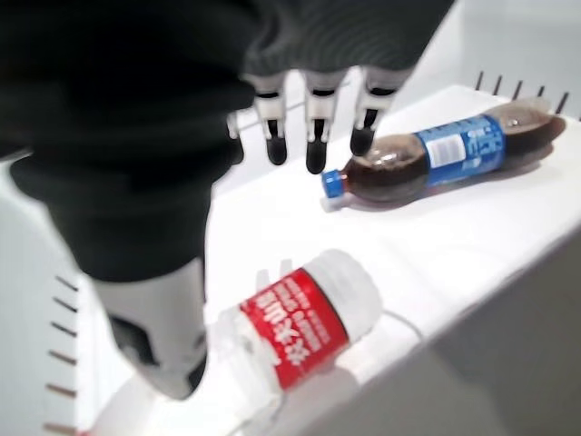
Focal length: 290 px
[request] How far is the spot at pixel (474, 348) from where the picture was taken? A rough figure will do.
[reply] 18 cm
[request] How far is the spot at pixel (481, 154) from where the picture was taken? A rough figure will do.
[reply] 25 cm
[request] How far is the spot at pixel (457, 83) from where the picture was taken? A rough figure will do.
[reply] 39 cm
[request] How far is the spot at pixel (154, 241) from where the picture was taken? A rough figure will do.
[reply] 6 cm
[request] How far is the spot at pixel (414, 105) from where the picture was taken? A rough figure will do.
[reply] 39 cm
[request] How far is the spot at pixel (398, 13) from where the picture was taken? A rough figure will do.
[reply] 7 cm
[request] Let me know the depth of the spot at pixel (73, 347). A rough figure will do.
[reply] 23 cm
